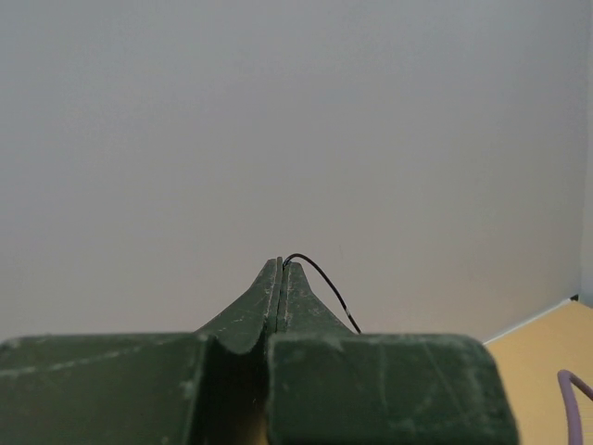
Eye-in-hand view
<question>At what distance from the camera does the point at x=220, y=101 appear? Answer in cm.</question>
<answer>It's about 45.8 cm away.</answer>
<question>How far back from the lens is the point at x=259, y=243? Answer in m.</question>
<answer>Roughly 0.538 m.</answer>
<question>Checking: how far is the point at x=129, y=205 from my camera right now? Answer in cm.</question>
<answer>Somewhere near 46.3 cm.</answer>
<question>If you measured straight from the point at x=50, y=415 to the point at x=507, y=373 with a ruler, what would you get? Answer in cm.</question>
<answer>Approximately 81.5 cm.</answer>
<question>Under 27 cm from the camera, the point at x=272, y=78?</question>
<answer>no</answer>
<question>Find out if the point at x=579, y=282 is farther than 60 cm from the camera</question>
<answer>yes</answer>
